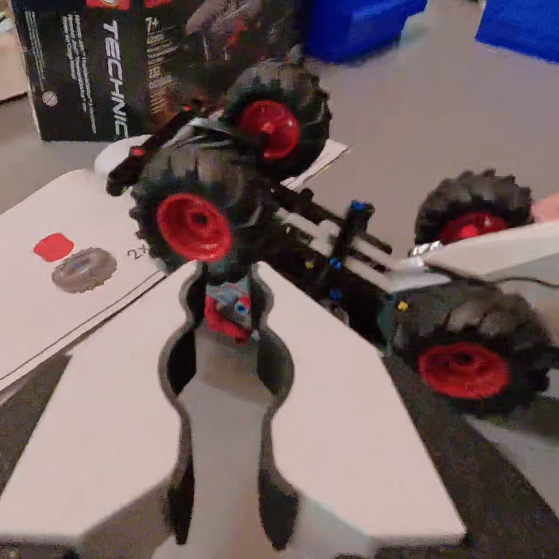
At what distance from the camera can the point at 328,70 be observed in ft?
1.91

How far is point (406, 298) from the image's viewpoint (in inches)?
7.81

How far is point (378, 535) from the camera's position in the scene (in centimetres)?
6.3

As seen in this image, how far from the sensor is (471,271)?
7.93 inches

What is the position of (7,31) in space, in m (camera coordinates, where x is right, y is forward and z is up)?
(-0.323, 0.542, 0.285)

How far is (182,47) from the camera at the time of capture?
0.39 meters

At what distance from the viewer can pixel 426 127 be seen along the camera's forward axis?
1.640 feet

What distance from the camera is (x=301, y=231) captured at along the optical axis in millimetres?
211

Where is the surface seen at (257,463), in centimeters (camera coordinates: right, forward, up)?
(-1.2, 21.4, -8.9)

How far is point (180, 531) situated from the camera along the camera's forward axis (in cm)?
17.3

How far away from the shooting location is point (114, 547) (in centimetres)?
6.0
